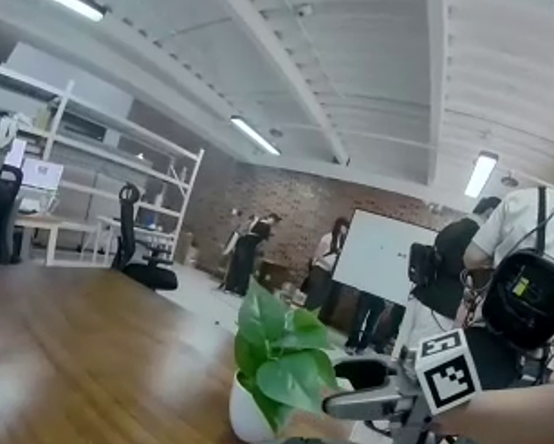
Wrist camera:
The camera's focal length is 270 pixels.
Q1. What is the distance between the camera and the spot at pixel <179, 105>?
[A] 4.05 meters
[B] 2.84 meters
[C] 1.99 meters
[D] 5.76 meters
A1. A

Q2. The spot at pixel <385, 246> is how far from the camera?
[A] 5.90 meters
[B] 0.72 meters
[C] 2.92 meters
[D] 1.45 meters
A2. C

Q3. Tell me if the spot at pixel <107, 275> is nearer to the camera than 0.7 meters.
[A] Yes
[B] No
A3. B

